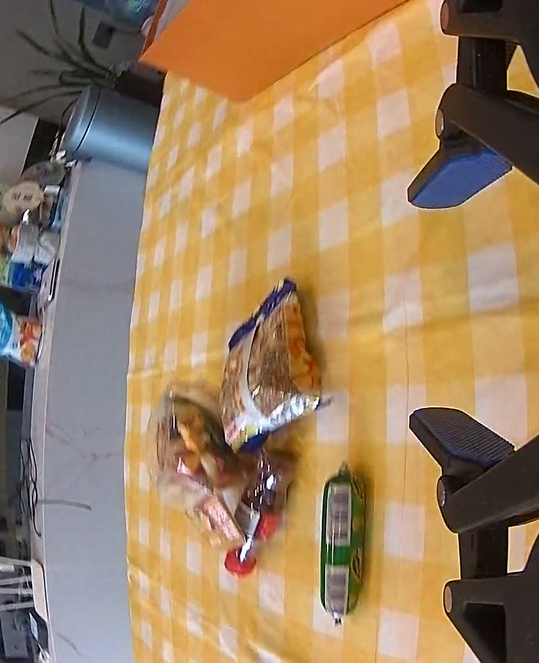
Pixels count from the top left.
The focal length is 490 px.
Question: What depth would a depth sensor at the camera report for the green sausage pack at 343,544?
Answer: about 9.4 inches

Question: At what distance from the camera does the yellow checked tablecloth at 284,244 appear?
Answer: about 13.9 inches

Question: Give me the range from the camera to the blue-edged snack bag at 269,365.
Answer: about 11.1 inches

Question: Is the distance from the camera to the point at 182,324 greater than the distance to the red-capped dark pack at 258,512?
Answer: yes

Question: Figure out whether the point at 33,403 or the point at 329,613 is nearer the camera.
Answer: the point at 329,613

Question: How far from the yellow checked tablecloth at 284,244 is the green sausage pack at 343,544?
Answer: about 8.3 inches

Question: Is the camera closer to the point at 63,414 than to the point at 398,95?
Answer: no

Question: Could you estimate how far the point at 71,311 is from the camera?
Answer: about 57.9 inches

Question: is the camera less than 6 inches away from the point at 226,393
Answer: no

